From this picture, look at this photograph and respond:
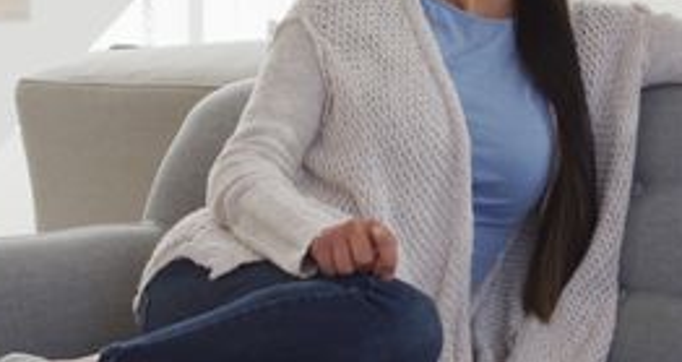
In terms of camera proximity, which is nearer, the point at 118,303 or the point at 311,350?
the point at 311,350

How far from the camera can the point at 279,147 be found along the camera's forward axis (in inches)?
103

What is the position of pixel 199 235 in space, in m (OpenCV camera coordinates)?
(-0.17, 0.07, 2.62)

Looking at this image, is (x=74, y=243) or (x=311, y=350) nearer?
(x=311, y=350)

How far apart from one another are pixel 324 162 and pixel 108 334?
368mm

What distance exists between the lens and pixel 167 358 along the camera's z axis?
7.62 feet

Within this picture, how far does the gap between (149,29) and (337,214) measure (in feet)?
19.8

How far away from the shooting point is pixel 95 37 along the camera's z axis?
6.41 metres

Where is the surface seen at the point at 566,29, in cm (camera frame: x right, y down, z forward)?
(29, -19, 267)

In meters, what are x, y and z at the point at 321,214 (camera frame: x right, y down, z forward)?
(-0.02, 0.04, 2.46)

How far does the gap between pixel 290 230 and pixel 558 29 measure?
1.55 feet

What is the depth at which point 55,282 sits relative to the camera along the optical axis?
268cm

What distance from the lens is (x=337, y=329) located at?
2.30 metres

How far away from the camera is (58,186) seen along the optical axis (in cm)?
371

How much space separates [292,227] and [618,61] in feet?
1.69

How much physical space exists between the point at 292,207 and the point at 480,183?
272 millimetres

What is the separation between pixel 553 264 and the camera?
2621mm

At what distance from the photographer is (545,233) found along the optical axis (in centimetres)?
263

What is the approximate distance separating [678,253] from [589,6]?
0.34m

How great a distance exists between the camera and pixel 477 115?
2632 mm
